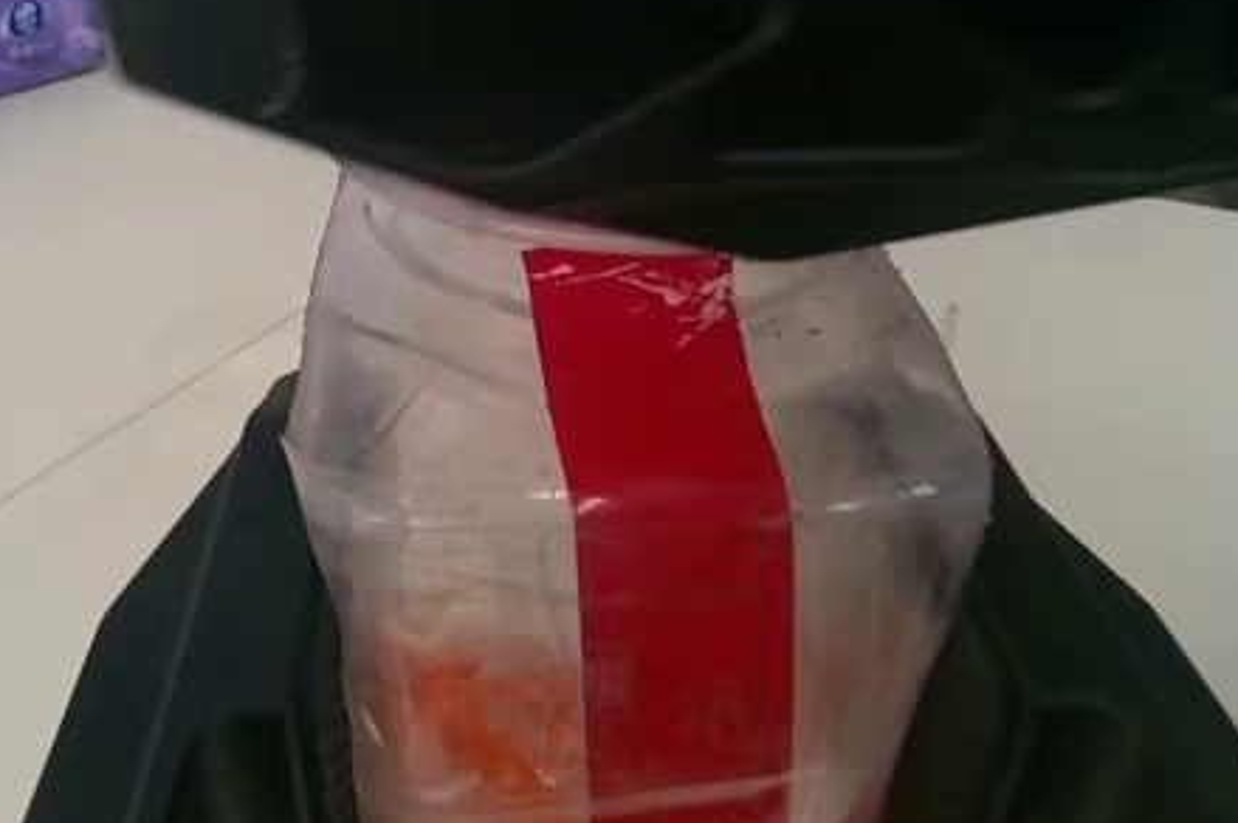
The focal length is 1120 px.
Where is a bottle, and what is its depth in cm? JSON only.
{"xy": [647, 500], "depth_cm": 5.7}
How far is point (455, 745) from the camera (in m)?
0.06
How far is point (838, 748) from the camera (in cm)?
6.2
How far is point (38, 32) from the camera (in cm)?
62.6
